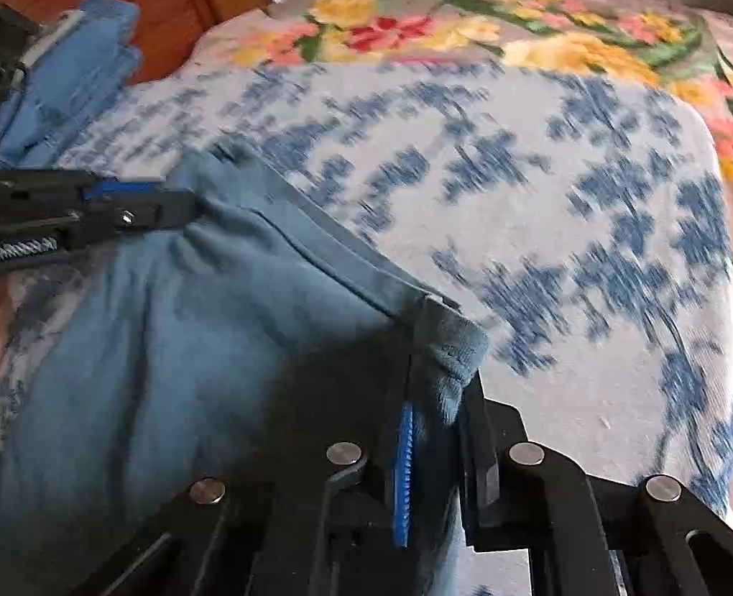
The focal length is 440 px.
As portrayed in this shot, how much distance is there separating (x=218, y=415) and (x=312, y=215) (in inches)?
3.39

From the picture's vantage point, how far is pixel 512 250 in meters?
0.175

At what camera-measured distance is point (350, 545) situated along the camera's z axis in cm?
7.2

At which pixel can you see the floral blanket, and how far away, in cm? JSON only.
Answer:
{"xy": [543, 200], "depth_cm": 18.5}

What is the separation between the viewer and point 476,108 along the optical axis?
0.234m

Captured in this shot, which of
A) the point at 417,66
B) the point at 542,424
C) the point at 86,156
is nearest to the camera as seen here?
the point at 542,424

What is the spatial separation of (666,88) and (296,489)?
2.717ft

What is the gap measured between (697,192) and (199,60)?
1.066 m

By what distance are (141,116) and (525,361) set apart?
1.236ft

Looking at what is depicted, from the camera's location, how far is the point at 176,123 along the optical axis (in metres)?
0.320

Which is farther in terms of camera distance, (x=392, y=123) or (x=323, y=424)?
(x=392, y=123)

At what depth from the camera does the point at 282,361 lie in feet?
0.514

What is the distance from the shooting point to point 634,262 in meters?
0.155

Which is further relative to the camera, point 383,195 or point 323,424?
point 383,195

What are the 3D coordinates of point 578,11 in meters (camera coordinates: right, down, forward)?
(0.468, -0.658, 0.804)

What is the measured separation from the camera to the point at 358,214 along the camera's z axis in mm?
209

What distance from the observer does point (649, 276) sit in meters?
0.150

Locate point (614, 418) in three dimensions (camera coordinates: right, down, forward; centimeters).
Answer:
(7.8, 4.1, 12.7)
